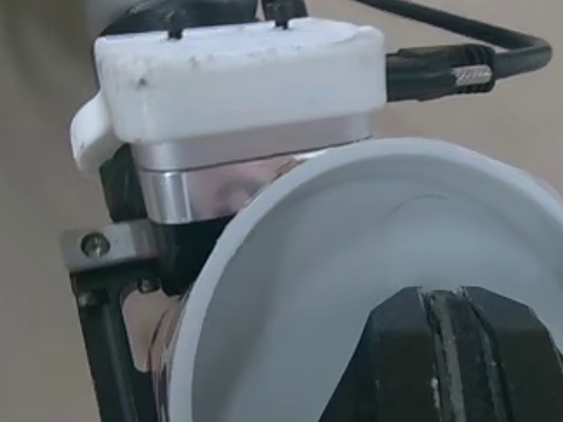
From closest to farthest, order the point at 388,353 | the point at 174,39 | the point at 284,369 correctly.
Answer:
the point at 388,353
the point at 284,369
the point at 174,39

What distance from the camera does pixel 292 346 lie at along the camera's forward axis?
4.03 inches

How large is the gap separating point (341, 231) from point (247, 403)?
2.9 centimetres

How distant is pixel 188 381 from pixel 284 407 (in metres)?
0.015

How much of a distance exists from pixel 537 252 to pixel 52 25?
204 millimetres

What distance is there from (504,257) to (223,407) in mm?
47

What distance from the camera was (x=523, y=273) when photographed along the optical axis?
0.332 feet

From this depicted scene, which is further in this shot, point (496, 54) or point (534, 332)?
point (496, 54)

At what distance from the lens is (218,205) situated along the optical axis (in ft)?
0.407

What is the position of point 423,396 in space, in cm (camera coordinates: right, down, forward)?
(1.4, 1.8, 6.4)

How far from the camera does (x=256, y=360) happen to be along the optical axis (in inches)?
3.95

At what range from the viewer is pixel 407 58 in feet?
0.433

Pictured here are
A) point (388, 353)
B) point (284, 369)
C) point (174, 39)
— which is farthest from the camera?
point (174, 39)

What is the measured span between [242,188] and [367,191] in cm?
2.9

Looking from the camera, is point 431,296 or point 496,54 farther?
point 496,54

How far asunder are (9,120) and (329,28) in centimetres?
14.7

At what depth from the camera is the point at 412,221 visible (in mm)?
103

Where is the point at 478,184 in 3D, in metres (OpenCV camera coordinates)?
(0.030, -0.004, 0.100)

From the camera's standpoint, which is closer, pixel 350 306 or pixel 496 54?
pixel 350 306

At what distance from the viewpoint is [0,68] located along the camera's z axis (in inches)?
9.63

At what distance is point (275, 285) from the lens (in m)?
0.103

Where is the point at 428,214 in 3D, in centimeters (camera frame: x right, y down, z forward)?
(2.2, 0.1, 10.3)

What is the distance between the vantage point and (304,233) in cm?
10.3
